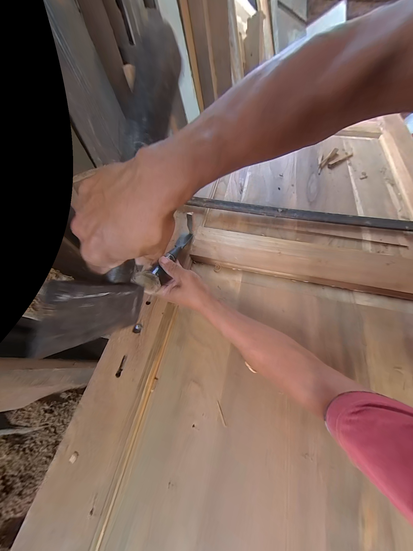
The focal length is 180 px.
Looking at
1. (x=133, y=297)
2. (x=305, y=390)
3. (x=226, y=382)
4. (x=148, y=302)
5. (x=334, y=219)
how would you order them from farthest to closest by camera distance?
(x=334, y=219)
(x=148, y=302)
(x=226, y=382)
(x=305, y=390)
(x=133, y=297)

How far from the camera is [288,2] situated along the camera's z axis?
3.596 ft

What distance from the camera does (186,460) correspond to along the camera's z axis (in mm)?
295

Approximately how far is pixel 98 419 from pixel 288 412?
0.33m

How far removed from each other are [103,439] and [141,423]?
0.06 meters

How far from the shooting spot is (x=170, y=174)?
0.502 ft

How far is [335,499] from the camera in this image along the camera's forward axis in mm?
268

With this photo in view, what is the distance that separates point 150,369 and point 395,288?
0.56 meters

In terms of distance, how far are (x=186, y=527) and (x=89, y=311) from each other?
1.172 feet

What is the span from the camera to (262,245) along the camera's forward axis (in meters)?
0.49

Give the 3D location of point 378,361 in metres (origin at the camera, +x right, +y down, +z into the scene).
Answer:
(0.327, 0.163, 0.349)

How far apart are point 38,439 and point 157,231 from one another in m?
0.72

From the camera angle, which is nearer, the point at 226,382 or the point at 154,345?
the point at 226,382

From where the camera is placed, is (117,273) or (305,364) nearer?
(117,273)

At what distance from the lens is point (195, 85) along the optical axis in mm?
814

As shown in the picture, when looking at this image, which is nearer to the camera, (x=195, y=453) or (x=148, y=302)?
(x=195, y=453)

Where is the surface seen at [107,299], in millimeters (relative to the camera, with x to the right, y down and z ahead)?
(-114, 27, 211)

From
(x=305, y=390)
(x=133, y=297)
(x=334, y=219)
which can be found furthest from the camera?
(x=334, y=219)

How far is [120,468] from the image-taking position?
0.973ft

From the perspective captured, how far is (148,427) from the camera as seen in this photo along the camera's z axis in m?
0.32

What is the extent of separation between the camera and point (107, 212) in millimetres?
162

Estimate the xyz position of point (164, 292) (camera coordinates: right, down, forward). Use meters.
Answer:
(-0.080, 0.032, 0.344)

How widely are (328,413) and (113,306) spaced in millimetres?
304
